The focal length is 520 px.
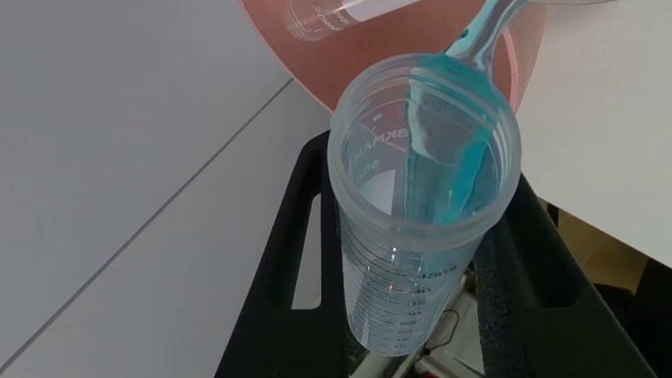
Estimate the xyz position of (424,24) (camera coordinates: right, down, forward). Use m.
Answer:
(0.047, -0.086, 0.268)

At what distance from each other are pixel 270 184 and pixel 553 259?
1.344ft

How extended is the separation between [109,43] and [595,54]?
0.813 ft

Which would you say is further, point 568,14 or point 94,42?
point 94,42

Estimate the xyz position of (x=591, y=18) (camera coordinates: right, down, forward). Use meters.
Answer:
(0.113, -0.076, 0.221)

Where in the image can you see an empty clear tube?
[365,1]

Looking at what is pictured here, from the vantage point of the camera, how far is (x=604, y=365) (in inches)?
2.64

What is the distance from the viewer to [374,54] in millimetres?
277

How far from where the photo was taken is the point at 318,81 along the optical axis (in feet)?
0.91

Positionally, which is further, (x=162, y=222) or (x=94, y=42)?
(x=162, y=222)

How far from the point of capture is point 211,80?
35.8 centimetres

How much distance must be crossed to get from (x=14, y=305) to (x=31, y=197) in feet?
0.24

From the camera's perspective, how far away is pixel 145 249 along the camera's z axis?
1.271 feet

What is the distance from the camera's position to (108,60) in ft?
0.94

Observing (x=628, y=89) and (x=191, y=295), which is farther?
(x=191, y=295)

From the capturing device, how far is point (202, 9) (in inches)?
12.55

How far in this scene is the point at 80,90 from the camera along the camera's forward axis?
0.28 m

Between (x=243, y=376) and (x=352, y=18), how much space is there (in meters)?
0.20
